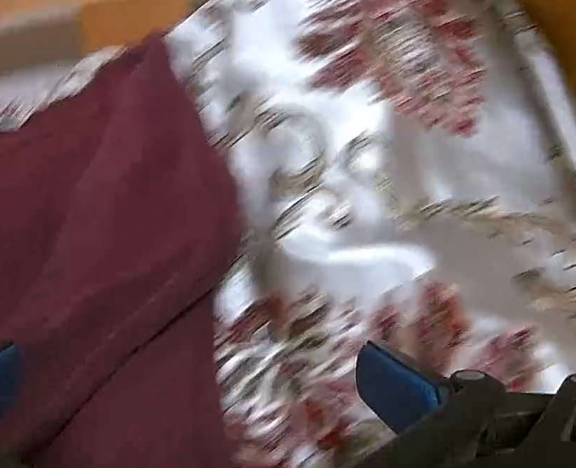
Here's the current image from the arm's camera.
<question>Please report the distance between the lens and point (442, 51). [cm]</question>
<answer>The depth is 35.1 centimeters.</answer>
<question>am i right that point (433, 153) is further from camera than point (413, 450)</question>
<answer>Yes</answer>
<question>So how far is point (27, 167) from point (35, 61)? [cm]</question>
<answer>About 24.3 centimeters apart.</answer>
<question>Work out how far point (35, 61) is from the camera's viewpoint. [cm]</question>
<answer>Looks like 50.8 centimeters.</answer>
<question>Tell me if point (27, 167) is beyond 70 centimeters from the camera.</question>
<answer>No</answer>
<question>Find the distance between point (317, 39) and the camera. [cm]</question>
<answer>Estimated at 35.0 centimeters.</answer>
